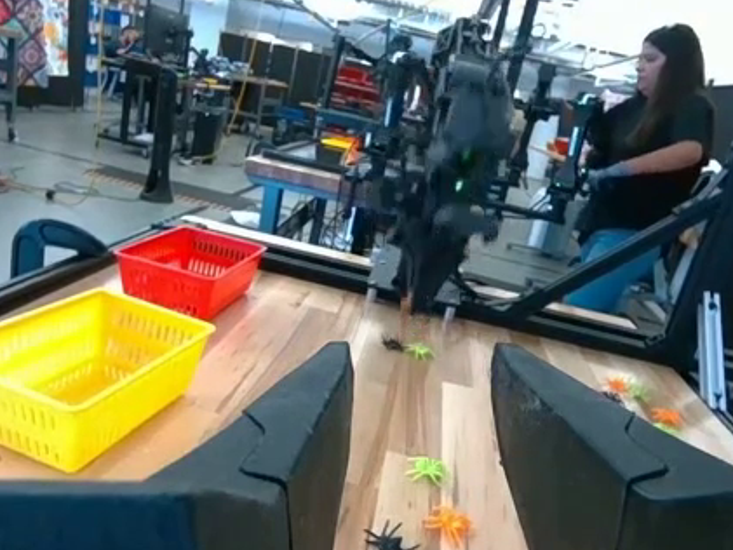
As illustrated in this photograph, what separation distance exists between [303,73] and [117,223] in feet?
6.747

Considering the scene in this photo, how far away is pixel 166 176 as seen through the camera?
4333 mm

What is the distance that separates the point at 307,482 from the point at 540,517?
1.52 inches

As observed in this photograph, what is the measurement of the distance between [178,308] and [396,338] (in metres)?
0.241

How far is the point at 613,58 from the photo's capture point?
4.115m

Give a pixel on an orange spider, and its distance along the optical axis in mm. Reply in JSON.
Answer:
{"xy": [446, 523], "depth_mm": 374}

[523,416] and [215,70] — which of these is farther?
[215,70]

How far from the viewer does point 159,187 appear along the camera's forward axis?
4.310 m

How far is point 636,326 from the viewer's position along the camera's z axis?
32.63 inches

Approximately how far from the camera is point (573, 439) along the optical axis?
0.235ft

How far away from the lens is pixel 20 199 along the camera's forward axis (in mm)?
3719

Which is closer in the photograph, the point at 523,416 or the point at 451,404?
the point at 523,416

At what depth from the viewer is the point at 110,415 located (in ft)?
1.172

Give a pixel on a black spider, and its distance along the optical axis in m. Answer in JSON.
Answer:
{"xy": [387, 540], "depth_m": 0.348}

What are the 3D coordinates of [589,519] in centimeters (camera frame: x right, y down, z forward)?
(2.7, 3.0, 6.8)

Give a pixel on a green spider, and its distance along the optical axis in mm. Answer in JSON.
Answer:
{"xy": [423, 469], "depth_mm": 426}

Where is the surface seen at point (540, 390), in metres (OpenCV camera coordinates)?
(0.026, 0.017, 0.083)

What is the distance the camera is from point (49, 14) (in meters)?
4.733

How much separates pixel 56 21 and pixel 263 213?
4168mm

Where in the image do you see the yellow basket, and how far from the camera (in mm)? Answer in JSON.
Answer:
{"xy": [68, 375], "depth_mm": 439}

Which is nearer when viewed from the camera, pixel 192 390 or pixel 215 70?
pixel 192 390

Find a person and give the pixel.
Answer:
[652,148]
